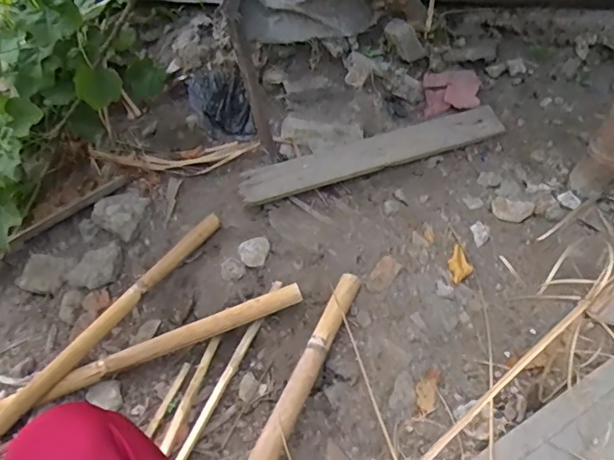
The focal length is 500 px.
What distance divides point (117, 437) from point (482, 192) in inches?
32.05

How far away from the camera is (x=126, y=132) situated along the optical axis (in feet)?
4.130

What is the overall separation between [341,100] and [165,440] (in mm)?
828

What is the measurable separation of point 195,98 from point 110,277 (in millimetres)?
511

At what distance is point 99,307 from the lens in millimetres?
1037

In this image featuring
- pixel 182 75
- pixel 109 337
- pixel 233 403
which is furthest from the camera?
pixel 182 75

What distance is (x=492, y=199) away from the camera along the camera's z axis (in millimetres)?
1014

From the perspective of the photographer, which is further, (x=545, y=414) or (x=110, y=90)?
(x=110, y=90)

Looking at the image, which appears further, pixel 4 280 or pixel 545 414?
pixel 4 280

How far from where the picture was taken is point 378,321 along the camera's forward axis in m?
0.907

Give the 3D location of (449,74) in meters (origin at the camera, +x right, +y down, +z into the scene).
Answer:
(0.343, -0.375, 1.183)

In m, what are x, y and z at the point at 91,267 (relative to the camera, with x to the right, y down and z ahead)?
(-0.446, 0.077, 1.033)

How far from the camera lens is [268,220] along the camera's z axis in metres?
1.073

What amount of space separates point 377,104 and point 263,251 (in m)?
0.456

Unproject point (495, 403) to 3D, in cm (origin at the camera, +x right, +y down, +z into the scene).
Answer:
(29.8, 27.3, 81.5)

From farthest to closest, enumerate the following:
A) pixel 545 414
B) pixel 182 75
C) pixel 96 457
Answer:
1. pixel 182 75
2. pixel 545 414
3. pixel 96 457

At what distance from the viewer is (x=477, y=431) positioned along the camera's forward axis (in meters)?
0.785

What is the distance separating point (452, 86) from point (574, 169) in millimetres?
326

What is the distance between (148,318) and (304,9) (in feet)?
2.713

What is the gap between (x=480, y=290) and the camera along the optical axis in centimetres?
91.8

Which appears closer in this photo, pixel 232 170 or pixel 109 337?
pixel 109 337

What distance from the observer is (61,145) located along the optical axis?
1.212m

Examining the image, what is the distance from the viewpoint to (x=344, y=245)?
3.332 feet
